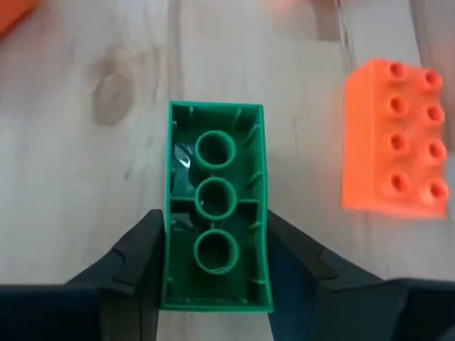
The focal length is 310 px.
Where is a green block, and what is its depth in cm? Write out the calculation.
Pixel: (216, 282)
Opposite edges: (216, 312), (224, 103)
Apparent size = sqrt((224 - 216)^2 + (312 - 103)^2) = 209 px
Physical size ≈ 6.5 cm
Distance = focal length * physical size / apparent size = 310 * 6.5 / 209 = 9.6 cm
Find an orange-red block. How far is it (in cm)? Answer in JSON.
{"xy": [395, 154], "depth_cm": 12.3}
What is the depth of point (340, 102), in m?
0.153
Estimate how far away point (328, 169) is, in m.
0.144
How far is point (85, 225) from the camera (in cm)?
12.5
